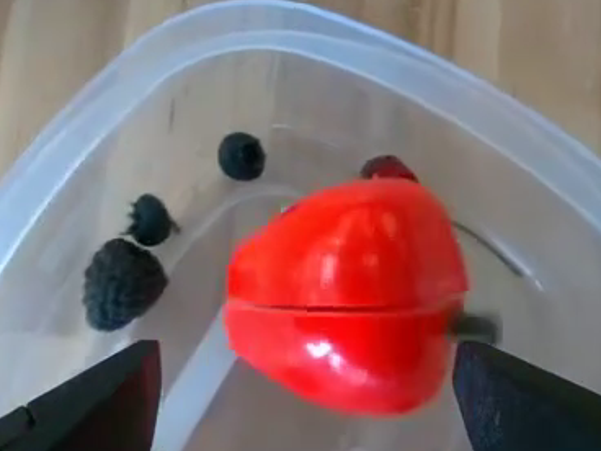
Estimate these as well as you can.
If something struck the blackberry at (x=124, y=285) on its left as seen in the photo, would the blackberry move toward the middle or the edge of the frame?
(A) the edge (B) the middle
(B)
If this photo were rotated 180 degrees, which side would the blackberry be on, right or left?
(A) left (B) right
(B)
